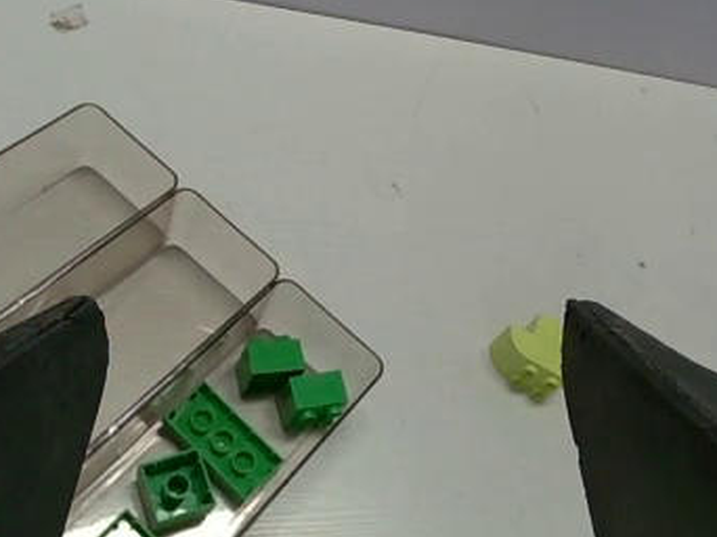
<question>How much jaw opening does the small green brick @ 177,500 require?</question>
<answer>3.5 centimeters</answer>
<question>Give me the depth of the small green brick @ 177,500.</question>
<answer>41.4 centimeters</answer>
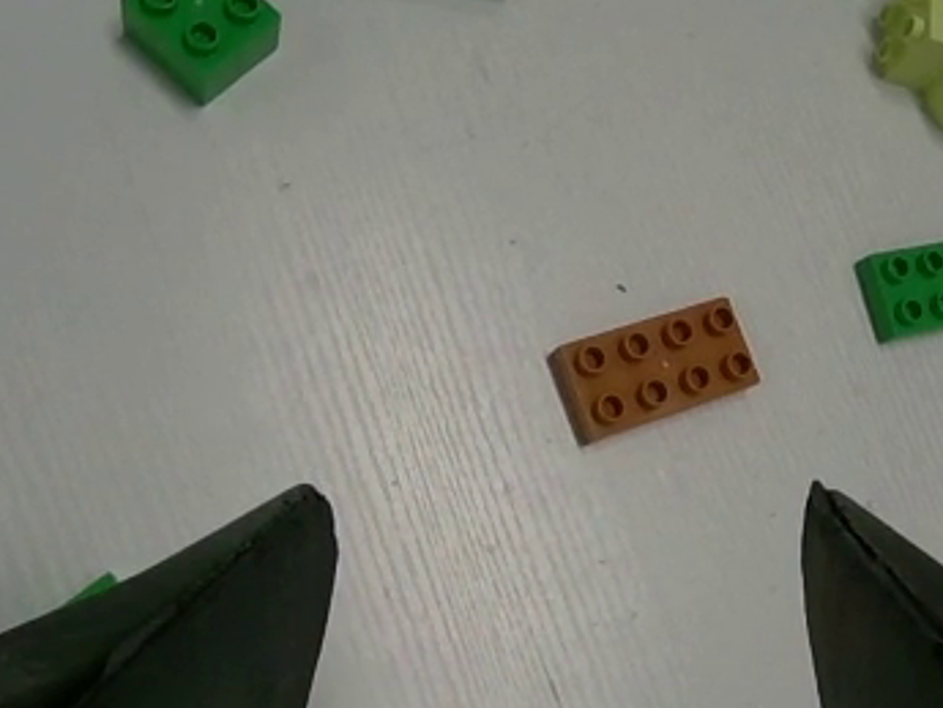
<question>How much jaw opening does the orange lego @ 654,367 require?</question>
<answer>3.0 centimeters</answer>
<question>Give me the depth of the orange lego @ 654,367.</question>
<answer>34.4 centimeters</answer>
